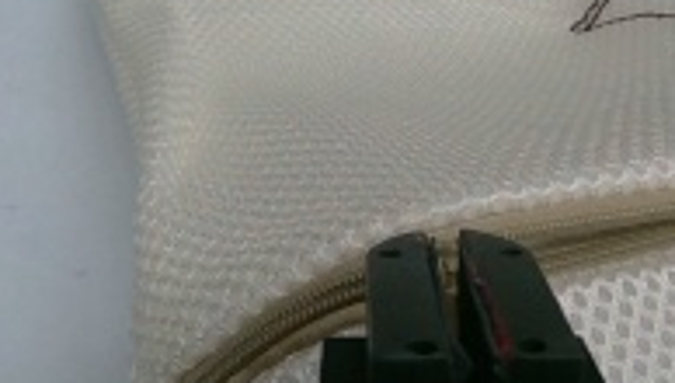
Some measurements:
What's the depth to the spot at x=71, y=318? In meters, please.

Around 0.20 m.

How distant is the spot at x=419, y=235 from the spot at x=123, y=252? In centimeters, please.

Best guess: 13 cm.

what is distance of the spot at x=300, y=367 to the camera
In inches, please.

The spot at x=300, y=367 sits about 5 in away.

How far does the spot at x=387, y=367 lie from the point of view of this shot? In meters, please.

0.08 m from the camera.

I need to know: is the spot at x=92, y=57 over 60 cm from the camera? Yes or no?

No

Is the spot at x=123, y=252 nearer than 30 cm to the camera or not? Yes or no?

Yes

